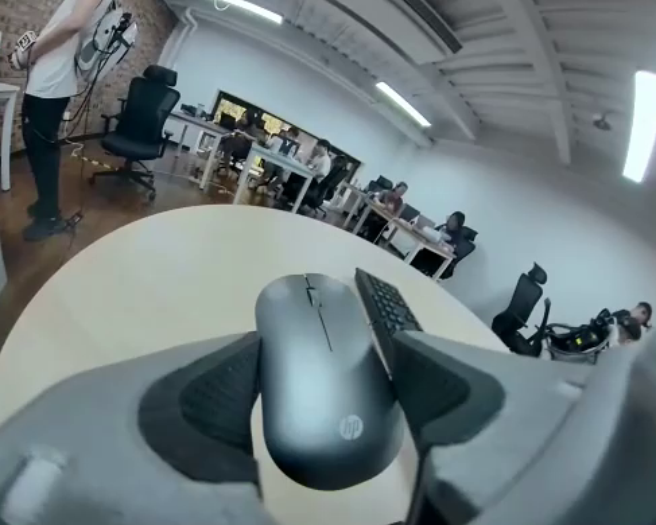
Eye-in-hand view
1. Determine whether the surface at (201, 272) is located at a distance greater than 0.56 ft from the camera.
Yes
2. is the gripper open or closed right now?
partly open
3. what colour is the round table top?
pale cream
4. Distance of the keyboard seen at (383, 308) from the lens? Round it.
1 ft
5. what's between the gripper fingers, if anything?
A dark grey HP computer mouse is between the fingers.
